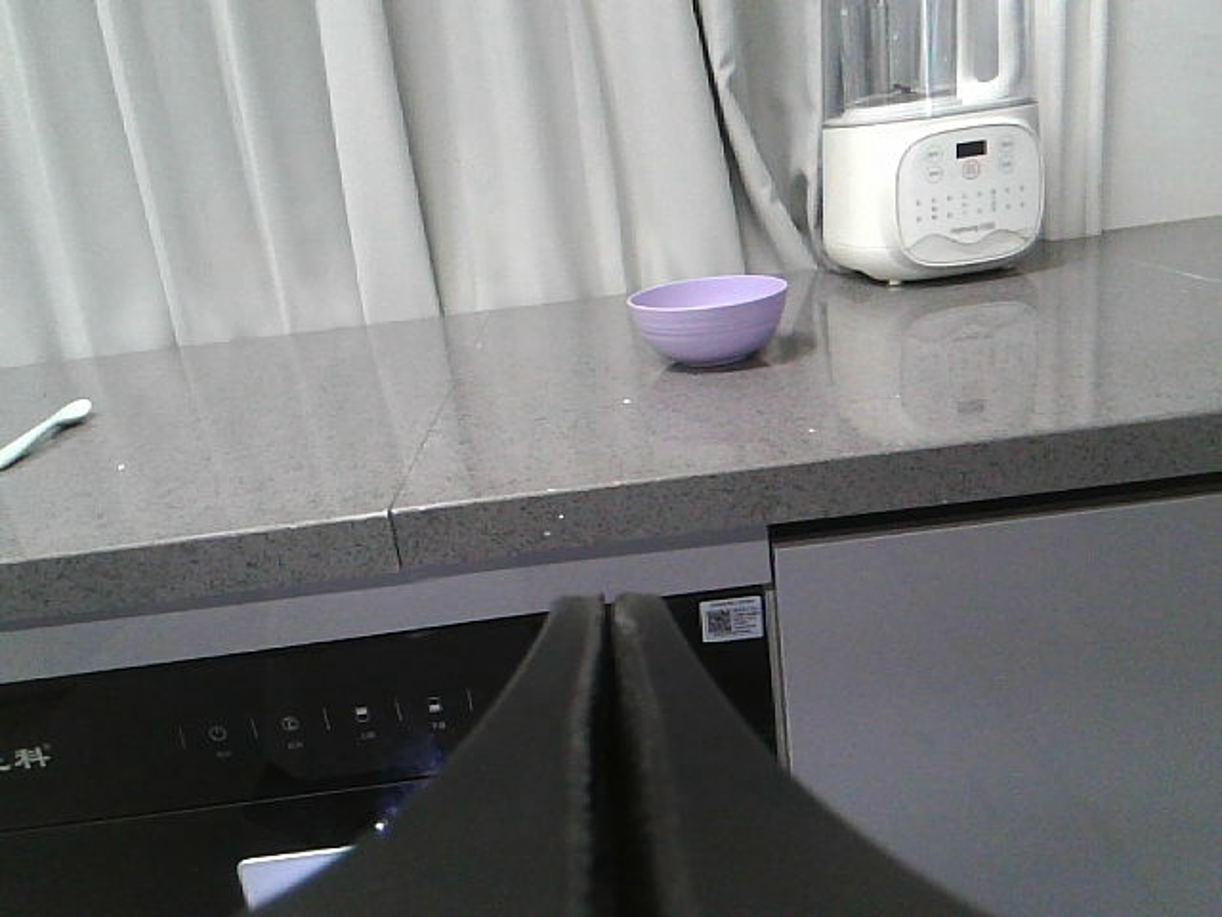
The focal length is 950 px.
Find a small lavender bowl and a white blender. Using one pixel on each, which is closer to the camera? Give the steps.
Small lavender bowl: pixel (707, 319), depth ~ 74.5 cm
White blender: pixel (930, 123), depth ~ 94.4 cm
Comparison: 74.5 < 94.4
Closer to the camera: small lavender bowl
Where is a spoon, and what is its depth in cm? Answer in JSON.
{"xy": [73, 411], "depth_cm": 87.1}
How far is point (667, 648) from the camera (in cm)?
10.2
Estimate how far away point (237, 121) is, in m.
1.119
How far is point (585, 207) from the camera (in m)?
1.168
